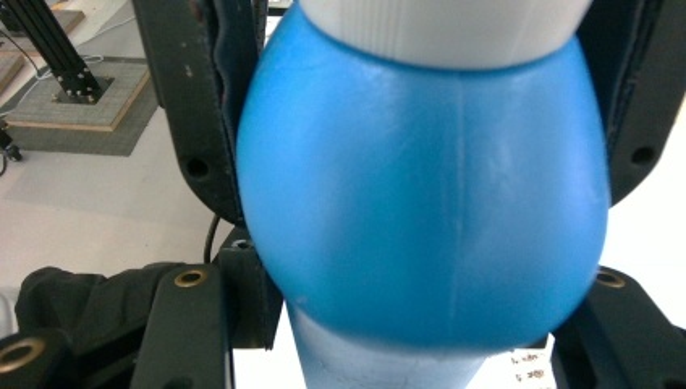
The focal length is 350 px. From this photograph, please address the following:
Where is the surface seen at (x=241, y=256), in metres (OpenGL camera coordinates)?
(-0.022, -0.013, -0.075)

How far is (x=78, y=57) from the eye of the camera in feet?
4.33

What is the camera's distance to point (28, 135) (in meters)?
1.30

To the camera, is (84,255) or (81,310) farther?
(84,255)

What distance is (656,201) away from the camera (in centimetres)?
35.3

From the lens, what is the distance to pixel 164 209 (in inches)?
44.19

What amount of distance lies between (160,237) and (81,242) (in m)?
0.23

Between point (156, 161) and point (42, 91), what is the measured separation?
25.48 inches

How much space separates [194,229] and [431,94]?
1140 millimetres

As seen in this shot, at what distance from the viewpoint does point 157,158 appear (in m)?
1.26

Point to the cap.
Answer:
(445, 25)

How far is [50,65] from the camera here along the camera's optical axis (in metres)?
1.29

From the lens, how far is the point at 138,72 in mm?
1514

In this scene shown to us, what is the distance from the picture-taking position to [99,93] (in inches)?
55.71

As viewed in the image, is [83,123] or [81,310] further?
[83,123]

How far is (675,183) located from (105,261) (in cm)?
123.9

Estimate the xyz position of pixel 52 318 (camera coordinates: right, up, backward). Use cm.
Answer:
(-27.9, -12.0, -33.6)
